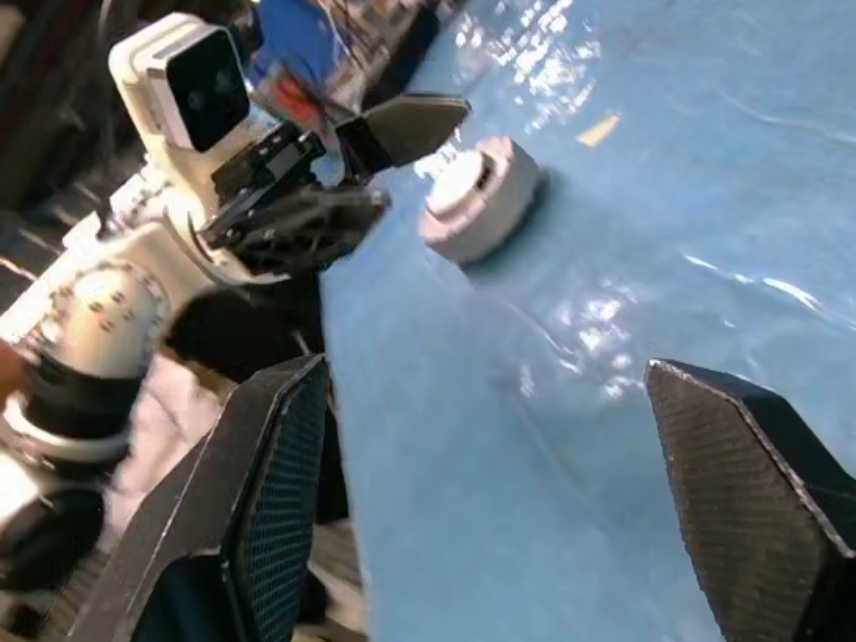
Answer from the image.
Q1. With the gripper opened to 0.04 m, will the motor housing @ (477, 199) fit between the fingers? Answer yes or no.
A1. No

